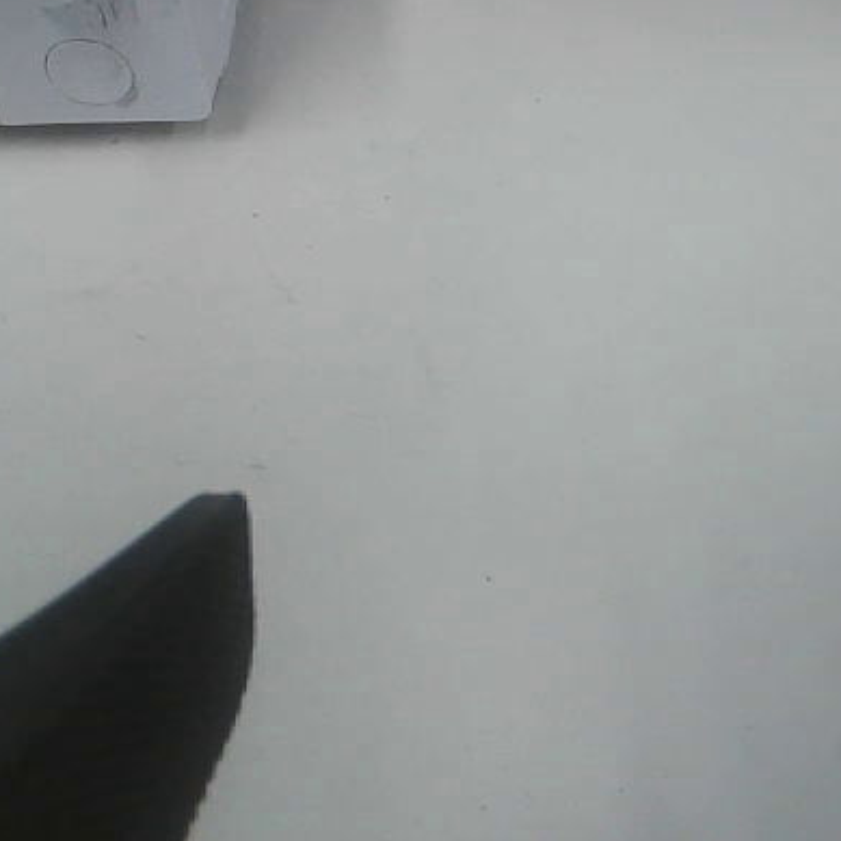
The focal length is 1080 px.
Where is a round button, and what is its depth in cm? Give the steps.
Position in the image: (91, 70)
Edge pixels: (46, 72), (132, 72)
Size in the image = 132 - 46 = 86 px
Real size ≈ 3.6 cm
Distance = focal length * real size / size in the image = 1080 * 3.6 / 86 = 45.2 cm
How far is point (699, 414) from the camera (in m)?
0.427
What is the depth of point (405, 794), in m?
0.332
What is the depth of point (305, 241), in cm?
47.8
